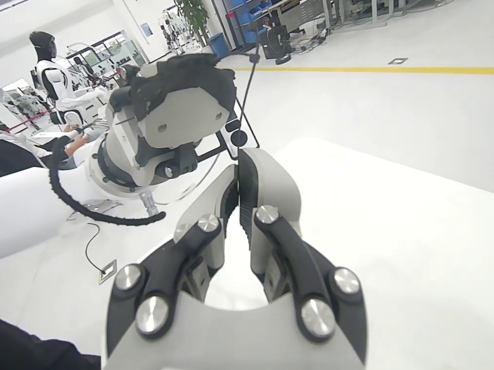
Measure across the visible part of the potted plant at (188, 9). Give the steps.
Real size ≈ 53.6 cm
Edge pixels: (179, 15), (202, 3)
Apparent size = √((202 - 179)² + (15 - 3)²) = 26 px
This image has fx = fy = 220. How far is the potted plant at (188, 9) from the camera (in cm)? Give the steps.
Distance = focal length × real size / apparent size = 220 × 53.6 / 26 = 453.5 cm
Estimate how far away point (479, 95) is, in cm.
133.8
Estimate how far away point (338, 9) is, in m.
3.489
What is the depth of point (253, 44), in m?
4.380
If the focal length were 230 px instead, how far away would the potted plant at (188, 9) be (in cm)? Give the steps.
Distance = focal length × real size / apparent size = 230 × 53.6 / 26 = 474.2 cm
